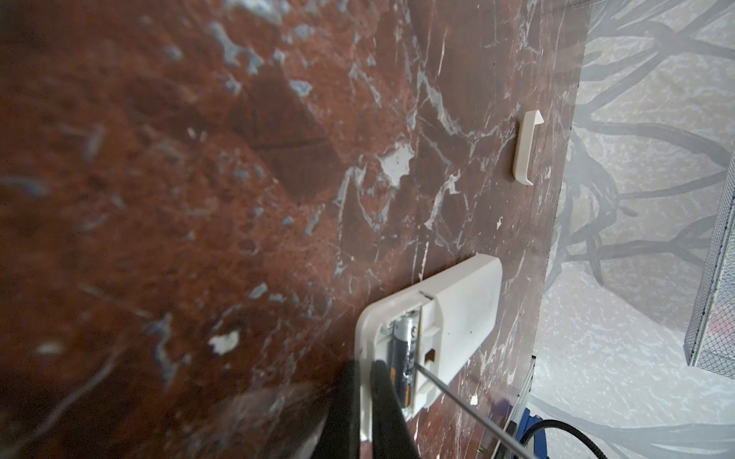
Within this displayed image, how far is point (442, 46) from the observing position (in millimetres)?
113

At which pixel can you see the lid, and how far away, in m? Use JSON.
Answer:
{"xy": [525, 147], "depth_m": 0.215}

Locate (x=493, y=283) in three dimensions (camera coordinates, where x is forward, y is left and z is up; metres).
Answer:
(0.172, -0.085, -0.034)

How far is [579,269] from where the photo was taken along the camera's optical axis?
542 millimetres

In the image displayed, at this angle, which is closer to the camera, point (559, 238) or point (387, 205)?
point (387, 205)

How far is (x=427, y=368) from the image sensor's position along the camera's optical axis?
110 millimetres

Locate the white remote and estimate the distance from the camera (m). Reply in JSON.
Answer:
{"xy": [465, 302], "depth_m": 0.135}

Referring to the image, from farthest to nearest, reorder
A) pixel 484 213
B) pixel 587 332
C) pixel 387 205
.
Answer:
pixel 587 332, pixel 484 213, pixel 387 205

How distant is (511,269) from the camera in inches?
11.12

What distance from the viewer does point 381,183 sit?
0.314 feet

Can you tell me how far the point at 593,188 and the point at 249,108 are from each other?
2.220ft

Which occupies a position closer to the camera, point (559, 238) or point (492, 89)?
point (492, 89)

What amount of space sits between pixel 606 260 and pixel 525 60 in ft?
1.65

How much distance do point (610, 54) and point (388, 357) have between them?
28.06 inches

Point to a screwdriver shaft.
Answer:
[458, 396]

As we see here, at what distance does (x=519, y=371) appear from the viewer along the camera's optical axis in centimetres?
44.1

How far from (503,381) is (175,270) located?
0.40 metres

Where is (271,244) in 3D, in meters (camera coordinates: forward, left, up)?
(0.066, 0.024, -0.004)

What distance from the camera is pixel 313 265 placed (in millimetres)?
77

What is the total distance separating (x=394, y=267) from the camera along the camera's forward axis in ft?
0.36
